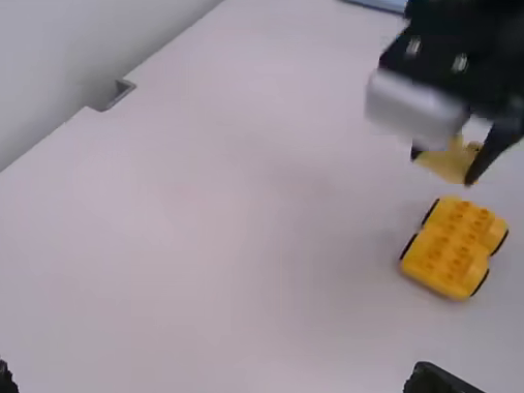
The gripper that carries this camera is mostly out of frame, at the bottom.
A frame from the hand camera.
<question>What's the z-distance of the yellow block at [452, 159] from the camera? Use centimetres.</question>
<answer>25.9 centimeters.</answer>
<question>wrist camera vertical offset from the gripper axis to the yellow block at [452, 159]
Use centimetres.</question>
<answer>Up: 0.4 centimeters.</answer>
